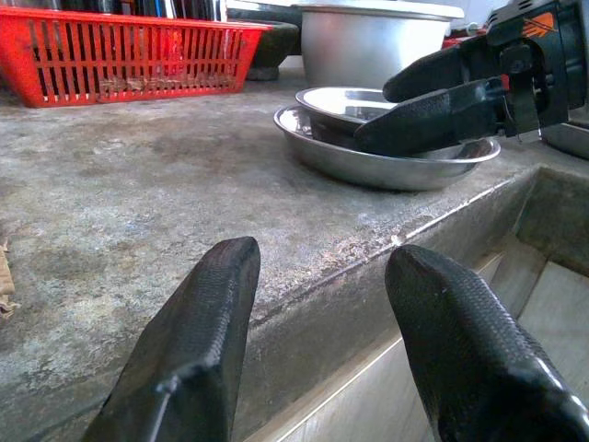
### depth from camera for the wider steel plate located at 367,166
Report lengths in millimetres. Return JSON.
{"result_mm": 229}

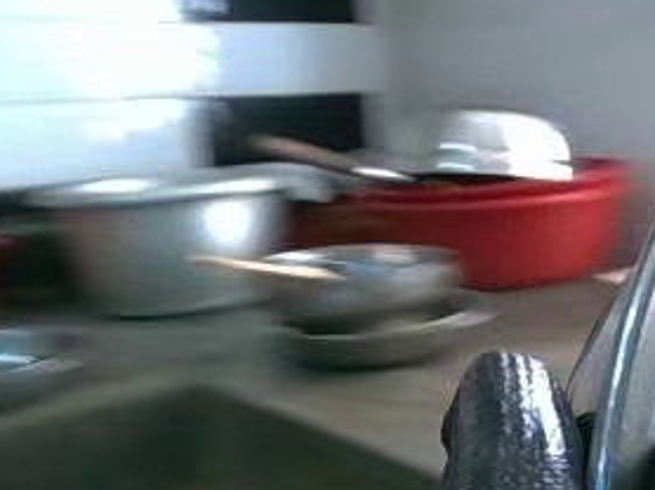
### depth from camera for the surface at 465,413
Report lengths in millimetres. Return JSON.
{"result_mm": 81}

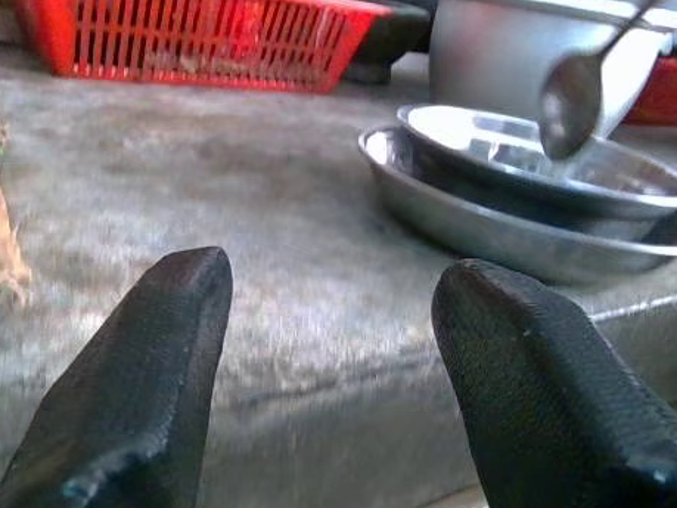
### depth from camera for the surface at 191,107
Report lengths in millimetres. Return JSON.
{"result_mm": 415}

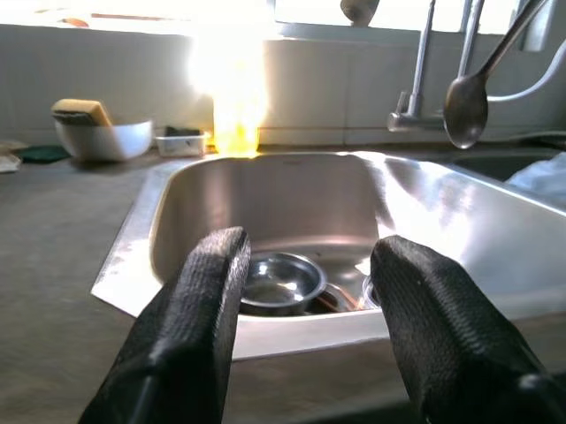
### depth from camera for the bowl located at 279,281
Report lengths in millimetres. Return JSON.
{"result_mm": 603}

